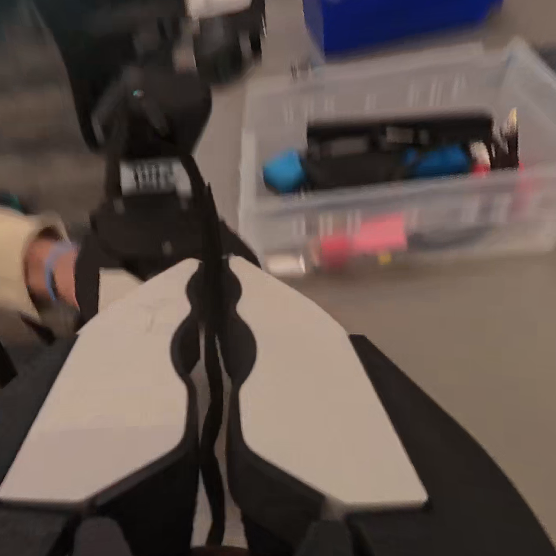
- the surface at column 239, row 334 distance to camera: 10.1 cm.
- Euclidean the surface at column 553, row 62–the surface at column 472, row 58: 20.5 cm.
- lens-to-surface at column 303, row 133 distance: 54.9 cm.
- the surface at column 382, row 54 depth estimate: 78.4 cm.
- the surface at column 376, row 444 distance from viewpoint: 7.3 cm.
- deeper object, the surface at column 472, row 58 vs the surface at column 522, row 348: The surface at column 472, row 58.
